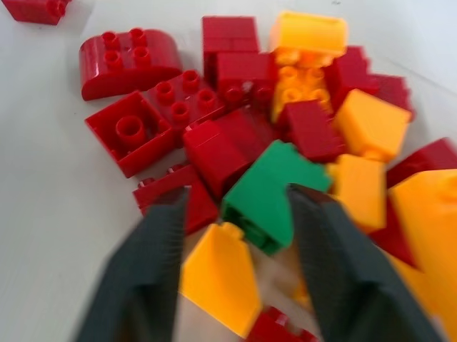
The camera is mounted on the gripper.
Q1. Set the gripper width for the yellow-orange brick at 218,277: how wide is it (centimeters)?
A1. Around 3.0cm across.

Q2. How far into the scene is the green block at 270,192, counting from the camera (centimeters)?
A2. Close to 11.7cm.

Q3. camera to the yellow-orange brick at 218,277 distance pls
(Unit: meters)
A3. About 0.105m from the camera.

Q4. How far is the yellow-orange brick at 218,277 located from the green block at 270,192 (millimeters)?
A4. Just about 39mm.

